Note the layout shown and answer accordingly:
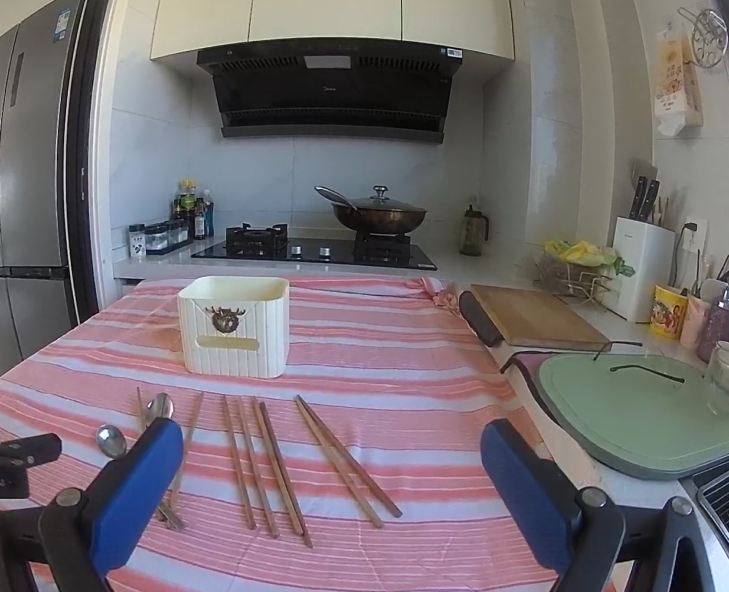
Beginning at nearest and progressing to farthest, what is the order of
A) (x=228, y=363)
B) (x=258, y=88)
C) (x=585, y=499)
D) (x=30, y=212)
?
(x=585, y=499) < (x=228, y=363) < (x=30, y=212) < (x=258, y=88)

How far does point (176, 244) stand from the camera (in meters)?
1.184

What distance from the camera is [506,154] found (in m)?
1.138

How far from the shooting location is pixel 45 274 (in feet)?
2.926

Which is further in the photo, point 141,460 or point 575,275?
point 575,275

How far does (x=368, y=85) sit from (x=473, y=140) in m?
0.506

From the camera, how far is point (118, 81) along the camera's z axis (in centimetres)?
79.9

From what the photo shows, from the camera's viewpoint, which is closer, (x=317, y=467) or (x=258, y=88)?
(x=317, y=467)

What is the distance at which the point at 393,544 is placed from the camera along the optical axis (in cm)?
26.5

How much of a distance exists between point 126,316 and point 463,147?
4.478 ft

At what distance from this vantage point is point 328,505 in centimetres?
30.6

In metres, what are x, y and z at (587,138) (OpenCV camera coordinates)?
(0.693, -0.483, 0.887)

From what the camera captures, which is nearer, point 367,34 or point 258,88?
point 367,34

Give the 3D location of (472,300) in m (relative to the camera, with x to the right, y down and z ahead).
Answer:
(0.239, 0.008, 0.779)

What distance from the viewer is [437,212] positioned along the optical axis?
148.1cm

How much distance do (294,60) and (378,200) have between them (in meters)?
0.584

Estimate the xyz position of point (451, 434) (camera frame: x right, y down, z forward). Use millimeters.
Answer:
(113, 173, 427)

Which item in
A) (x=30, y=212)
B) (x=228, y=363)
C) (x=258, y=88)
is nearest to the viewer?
(x=228, y=363)

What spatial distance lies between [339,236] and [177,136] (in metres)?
0.823

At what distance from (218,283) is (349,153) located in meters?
1.018

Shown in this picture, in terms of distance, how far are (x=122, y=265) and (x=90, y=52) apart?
716mm

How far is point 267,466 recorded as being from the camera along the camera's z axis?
35.0cm

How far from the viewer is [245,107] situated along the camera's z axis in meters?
1.220
